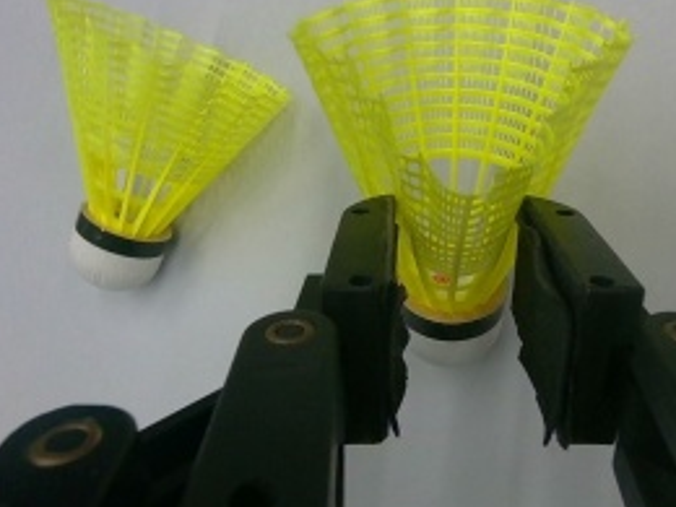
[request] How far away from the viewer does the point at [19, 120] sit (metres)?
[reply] 0.244 metres
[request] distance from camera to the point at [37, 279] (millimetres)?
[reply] 225 millimetres
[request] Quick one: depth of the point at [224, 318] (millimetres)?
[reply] 185 millimetres
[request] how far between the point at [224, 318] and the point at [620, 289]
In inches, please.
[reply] 5.3 inches
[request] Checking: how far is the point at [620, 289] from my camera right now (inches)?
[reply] 2.9 inches
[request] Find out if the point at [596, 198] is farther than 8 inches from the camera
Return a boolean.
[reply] false
